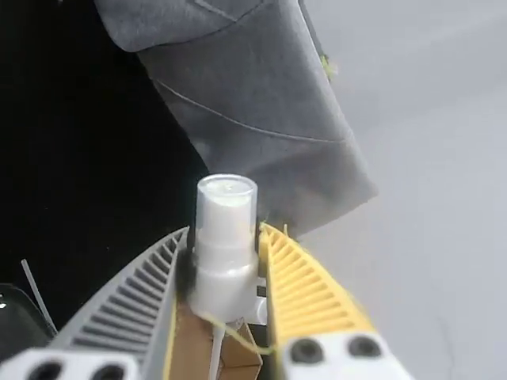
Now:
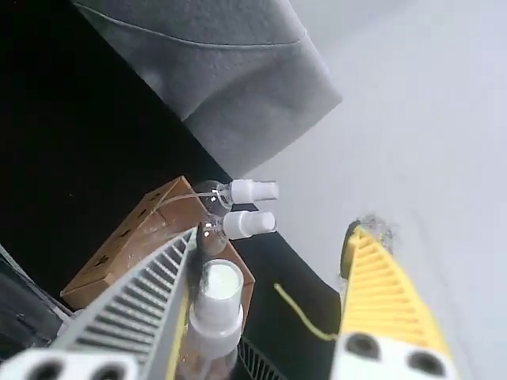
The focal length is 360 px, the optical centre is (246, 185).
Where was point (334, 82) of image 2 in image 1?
[373, 178]
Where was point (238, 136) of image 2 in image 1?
[271, 211]
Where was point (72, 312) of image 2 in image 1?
hidden
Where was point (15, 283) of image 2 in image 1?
[43, 334]
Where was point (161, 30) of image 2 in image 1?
[219, 111]
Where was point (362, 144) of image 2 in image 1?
[394, 234]
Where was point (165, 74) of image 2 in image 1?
[215, 146]
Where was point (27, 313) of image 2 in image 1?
hidden
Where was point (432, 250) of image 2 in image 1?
[455, 362]
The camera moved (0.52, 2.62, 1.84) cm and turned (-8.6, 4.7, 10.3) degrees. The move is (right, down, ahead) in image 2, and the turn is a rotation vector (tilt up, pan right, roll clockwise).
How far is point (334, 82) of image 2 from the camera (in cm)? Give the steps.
Match in image 1: (373, 178)
Lens distortion: small
Corrected for the turn = (373, 178) rotated by (8.6, -4.7, -10.3) degrees = (335, 104)
Shift in y = 104 - 82 = 22 px
Pixels from centre = 104 - 185 = -81 px
Depth = (focal length * move down - pixels from centre * move ahead) / shift = (360 * 2.62 - (-81) * 1.84) / 22 = (943.2 - (-149.04)) / 22 = 1092.24 / 22 = 49.6 cm
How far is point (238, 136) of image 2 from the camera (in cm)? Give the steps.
Match in image 1: (271, 211)
Lens distortion: small
Corrected for the turn = (271, 211) rotated by (8.6, -4.7, -10.3) degrees = (241, 155)
Shift in y = 155 - 136 = 19 px
Pixels from centre = 155 - 185 = -30 px
Depth = (focal length * move down - pixels from centre * move ahead) / shift = (360 * 2.62 - (-30) * 1.84) / 19 = (943.2 - (-55.2)) / 19 = 998.4 / 19 = 52.5 cm
